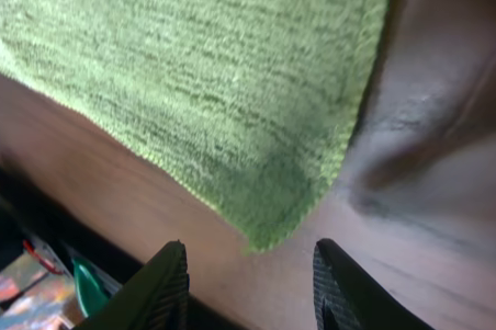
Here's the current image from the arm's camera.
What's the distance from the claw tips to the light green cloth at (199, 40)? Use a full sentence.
The straight-line distance between the gripper tips and the light green cloth at (199, 40) is 62 millimeters.
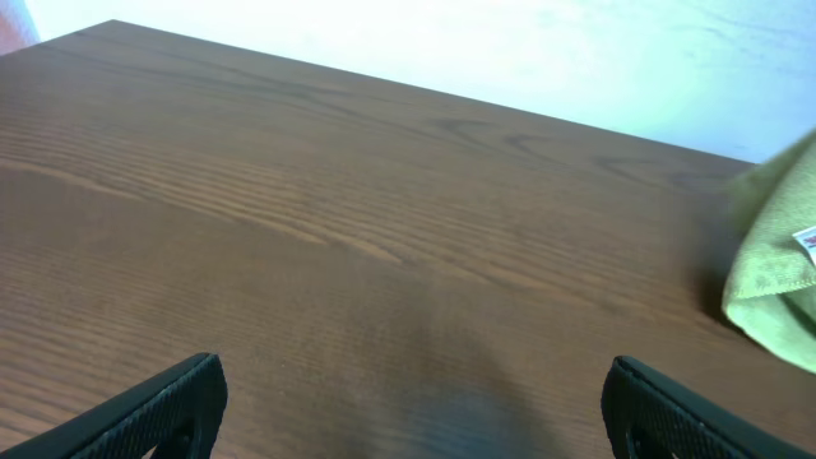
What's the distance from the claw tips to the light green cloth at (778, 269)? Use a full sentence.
The straight-line distance between the gripper tips and the light green cloth at (778, 269) is 310 millimeters.
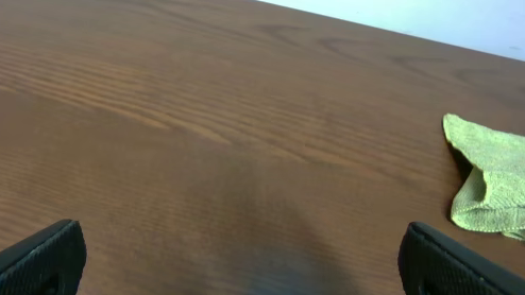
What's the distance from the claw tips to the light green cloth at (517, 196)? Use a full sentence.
The straight-line distance between the gripper tips and the light green cloth at (517, 196) is 346 millimeters.
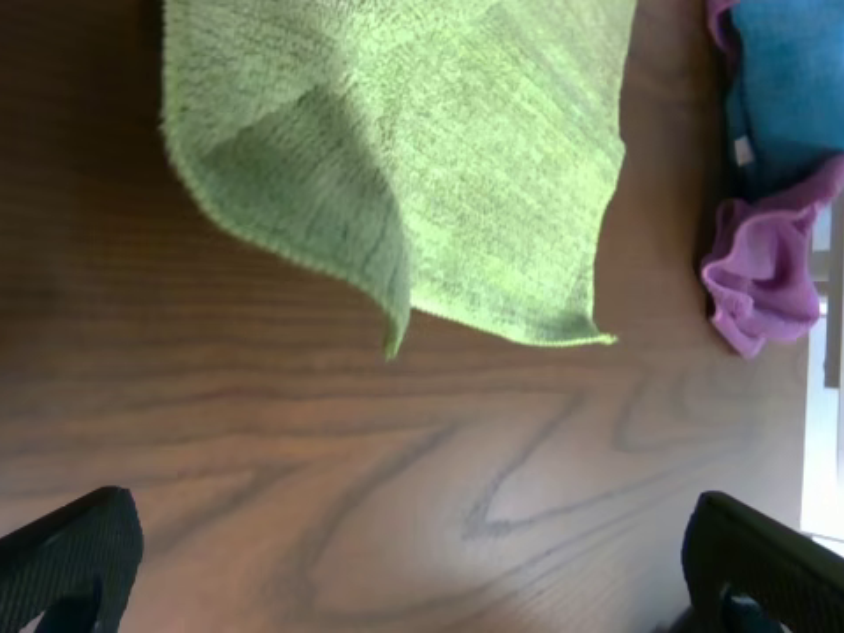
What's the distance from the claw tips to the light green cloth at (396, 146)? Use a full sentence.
The straight-line distance between the gripper tips and the light green cloth at (396, 146) is 144 millimeters.
